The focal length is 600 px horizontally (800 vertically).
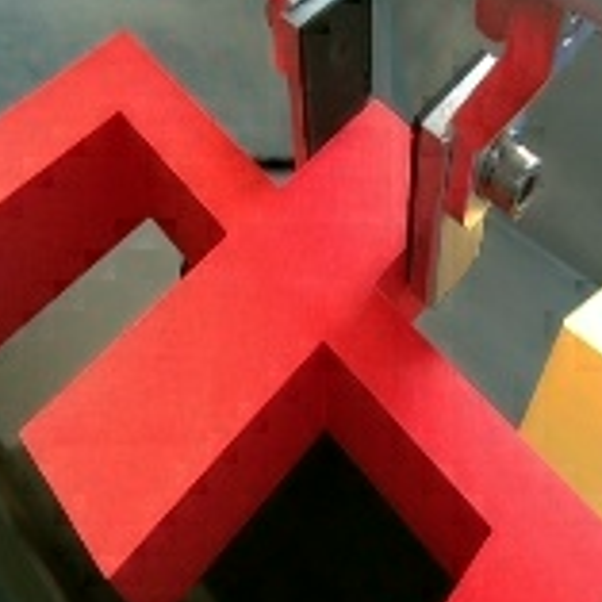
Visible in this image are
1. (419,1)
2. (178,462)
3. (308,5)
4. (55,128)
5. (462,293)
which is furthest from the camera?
(419,1)

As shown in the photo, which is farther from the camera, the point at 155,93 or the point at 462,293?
the point at 462,293

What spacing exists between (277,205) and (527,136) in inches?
17.58

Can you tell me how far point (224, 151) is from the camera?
0.481 feet

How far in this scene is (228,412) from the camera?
0.376 feet

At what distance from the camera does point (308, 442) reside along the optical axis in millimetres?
138

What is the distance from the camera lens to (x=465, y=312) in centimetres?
36.0

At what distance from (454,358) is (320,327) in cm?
20.3

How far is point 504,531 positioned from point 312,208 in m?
0.067

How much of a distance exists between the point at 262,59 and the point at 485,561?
0.386 m

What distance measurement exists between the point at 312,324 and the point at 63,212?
7.4cm

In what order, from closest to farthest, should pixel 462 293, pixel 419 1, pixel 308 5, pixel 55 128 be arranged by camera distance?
pixel 308 5
pixel 55 128
pixel 462 293
pixel 419 1

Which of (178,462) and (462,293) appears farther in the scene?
(462,293)

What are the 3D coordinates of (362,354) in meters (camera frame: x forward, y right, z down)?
(0.120, 0.012, 0.008)

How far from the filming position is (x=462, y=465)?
0.107 metres

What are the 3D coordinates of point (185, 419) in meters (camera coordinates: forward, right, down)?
(0.114, -0.021, 0.017)

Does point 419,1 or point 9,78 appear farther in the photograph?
point 419,1

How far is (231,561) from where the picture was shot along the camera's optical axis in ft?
0.526

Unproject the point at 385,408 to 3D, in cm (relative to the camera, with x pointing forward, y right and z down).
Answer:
(11.4, 1.6, 1.6)

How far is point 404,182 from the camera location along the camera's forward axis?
0.459 ft

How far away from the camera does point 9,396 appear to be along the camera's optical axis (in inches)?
7.55

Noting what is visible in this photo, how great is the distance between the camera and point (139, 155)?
6.17 inches

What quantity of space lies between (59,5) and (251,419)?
0.280m
